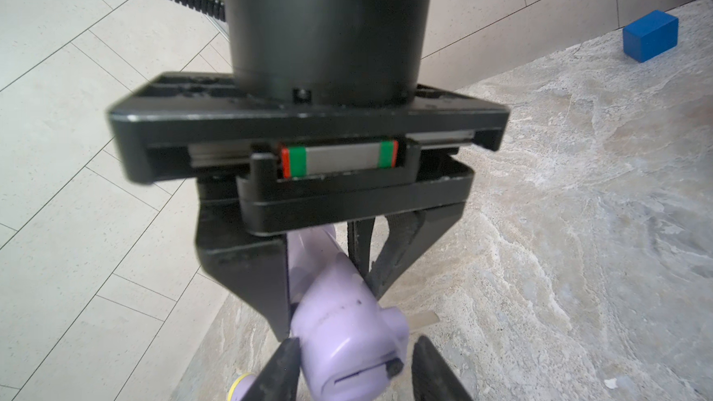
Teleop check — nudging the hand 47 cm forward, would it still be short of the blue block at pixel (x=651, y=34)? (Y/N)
N.
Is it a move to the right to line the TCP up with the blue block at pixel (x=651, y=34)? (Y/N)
Y.
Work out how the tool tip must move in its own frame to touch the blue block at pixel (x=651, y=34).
29.6 cm right / 9.6 cm up / 25.0 cm forward.
